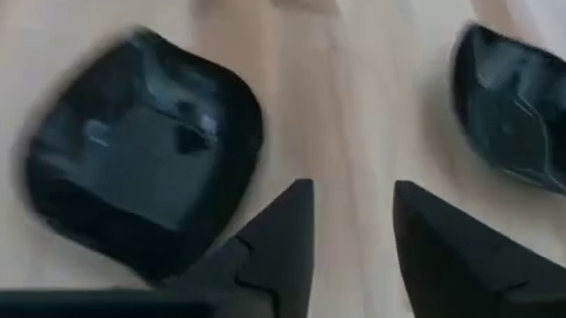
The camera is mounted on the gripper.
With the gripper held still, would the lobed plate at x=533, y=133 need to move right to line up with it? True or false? False
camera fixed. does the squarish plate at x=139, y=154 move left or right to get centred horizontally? right
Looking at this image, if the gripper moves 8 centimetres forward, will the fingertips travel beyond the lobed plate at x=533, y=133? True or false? False
